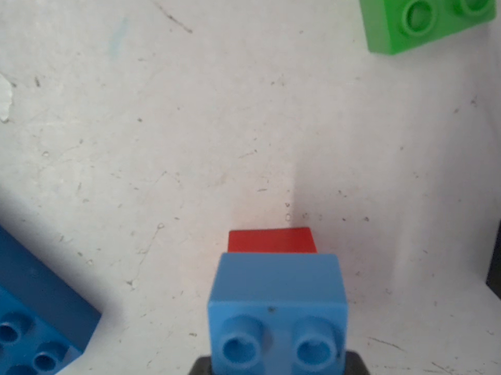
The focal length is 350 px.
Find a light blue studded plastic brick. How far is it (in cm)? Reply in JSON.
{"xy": [277, 309], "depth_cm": 7.1}
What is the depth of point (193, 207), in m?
0.132
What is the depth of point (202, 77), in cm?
11.6
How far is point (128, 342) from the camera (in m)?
0.151
